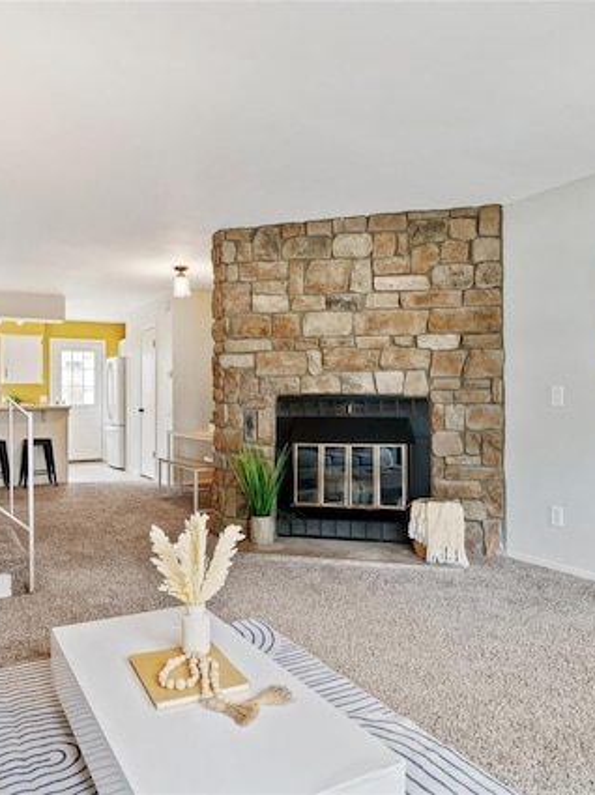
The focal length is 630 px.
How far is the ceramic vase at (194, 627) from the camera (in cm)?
167.6
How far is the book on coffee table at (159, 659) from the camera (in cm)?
161.0
